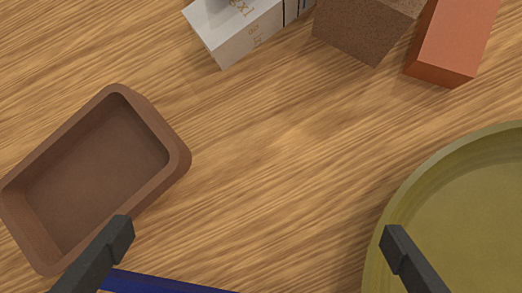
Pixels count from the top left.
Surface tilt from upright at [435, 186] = 59 degrees
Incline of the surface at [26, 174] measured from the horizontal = 90 degrees
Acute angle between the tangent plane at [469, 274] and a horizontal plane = 0 degrees
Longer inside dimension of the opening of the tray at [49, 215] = 124 millimetres
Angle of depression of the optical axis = 81 degrees
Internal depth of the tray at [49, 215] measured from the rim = 19 millimetres
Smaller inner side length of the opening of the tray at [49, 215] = 74 millimetres
